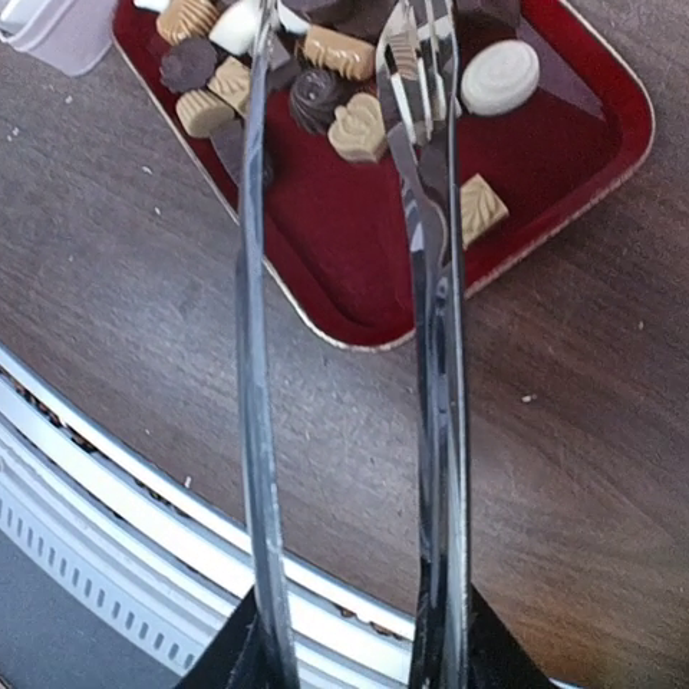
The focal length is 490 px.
Q1. How far ahead, along the approach direction, is the chocolate seen at (316, 92) from the gripper fingers?
A1. about 5.7 inches

Q2. Follow the gripper's pointing line: does it get within 2 inches of the chocolate seen at (316, 92)?
A2. no

Q3. From fingertips to the red tray seen at (553, 157), what's the distance?
A3. about 7.0 inches

